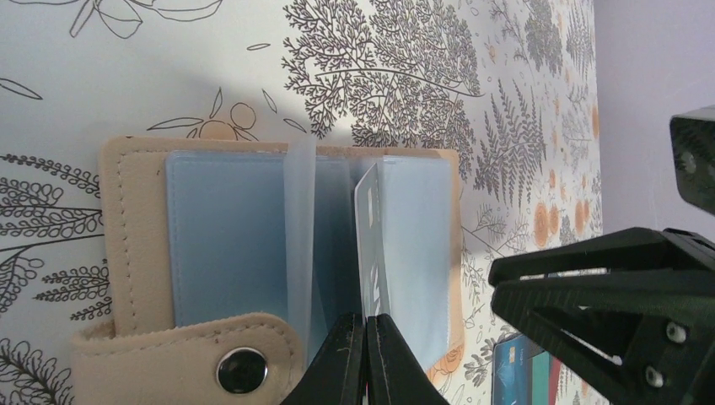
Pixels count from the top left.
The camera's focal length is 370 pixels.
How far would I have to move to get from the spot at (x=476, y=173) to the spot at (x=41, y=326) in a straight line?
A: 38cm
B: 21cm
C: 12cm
B
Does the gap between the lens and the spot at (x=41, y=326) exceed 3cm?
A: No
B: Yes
B
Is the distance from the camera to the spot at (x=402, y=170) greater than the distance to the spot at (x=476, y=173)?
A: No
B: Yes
A
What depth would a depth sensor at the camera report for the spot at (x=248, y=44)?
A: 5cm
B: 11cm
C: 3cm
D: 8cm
B
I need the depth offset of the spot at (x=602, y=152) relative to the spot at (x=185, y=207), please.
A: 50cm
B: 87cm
A
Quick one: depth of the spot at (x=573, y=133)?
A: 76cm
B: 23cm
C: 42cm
C
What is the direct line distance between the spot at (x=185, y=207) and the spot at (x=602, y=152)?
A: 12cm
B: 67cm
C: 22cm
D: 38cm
B
